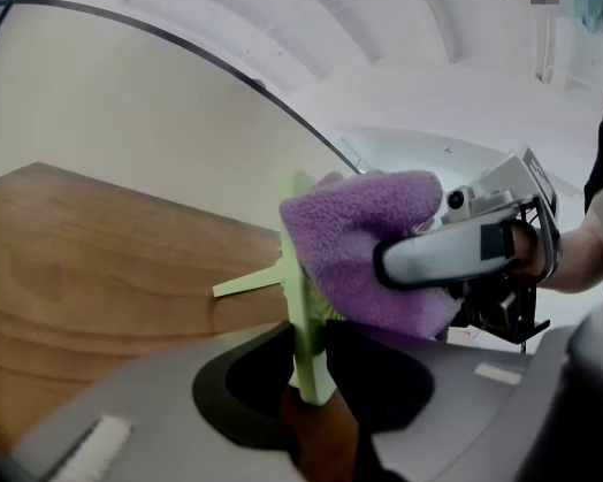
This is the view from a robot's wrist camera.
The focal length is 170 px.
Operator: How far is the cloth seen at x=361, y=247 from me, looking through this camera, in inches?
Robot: About 3.0 inches
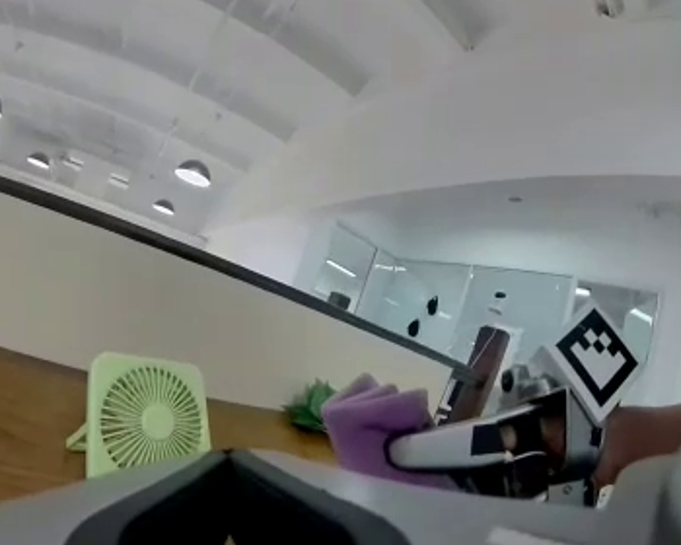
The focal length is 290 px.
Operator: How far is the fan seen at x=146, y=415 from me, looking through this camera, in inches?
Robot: About 8.0 inches
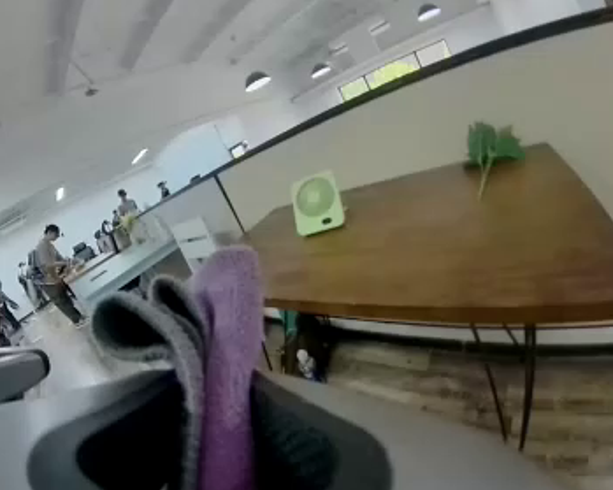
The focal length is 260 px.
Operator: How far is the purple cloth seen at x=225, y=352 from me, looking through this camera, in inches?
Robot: About 3.7 inches
